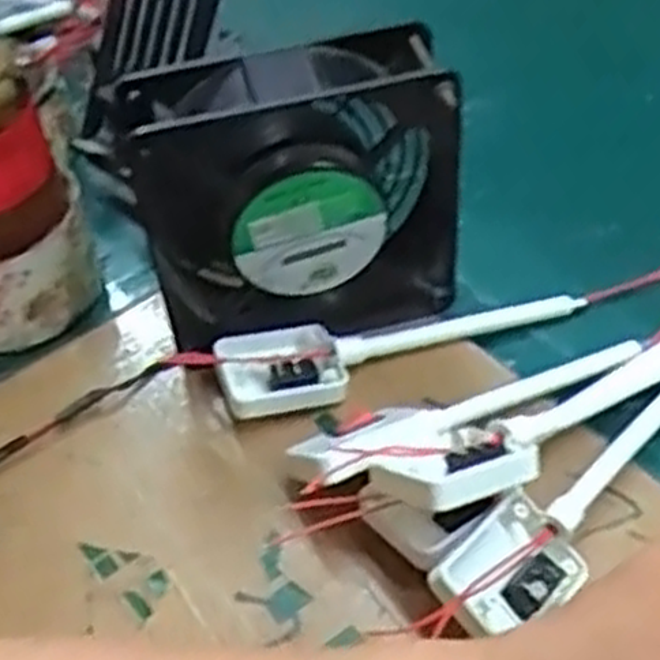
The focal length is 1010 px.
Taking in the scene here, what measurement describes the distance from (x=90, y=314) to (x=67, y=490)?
0.093m

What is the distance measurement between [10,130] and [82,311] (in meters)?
0.098

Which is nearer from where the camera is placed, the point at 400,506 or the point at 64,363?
the point at 400,506

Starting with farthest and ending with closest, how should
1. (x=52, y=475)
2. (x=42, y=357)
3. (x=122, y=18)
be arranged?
(x=122, y=18) > (x=42, y=357) > (x=52, y=475)

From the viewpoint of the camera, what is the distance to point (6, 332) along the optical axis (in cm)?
42.7

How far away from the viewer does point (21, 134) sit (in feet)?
1.240

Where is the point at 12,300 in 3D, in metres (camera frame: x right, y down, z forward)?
(-0.132, -0.012, 0.417)

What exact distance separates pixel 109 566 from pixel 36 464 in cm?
5.8

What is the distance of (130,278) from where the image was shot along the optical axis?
1.525 feet

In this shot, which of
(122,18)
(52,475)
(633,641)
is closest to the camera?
(633,641)

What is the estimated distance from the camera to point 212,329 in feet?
1.337

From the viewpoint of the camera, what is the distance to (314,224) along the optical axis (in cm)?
37.8

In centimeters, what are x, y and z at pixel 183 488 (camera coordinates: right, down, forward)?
(-5.6, 6.1, 38.4)

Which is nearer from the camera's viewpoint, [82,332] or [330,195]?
[330,195]

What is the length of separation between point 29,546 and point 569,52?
15.16 inches

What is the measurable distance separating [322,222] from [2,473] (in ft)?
0.514

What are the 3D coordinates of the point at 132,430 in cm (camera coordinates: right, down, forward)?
(-7.9, 4.0, 40.3)

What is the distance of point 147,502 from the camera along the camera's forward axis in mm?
378

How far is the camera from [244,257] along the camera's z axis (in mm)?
382

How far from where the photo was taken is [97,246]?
468mm

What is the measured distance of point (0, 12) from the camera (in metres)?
0.529

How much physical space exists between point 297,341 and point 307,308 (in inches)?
0.55
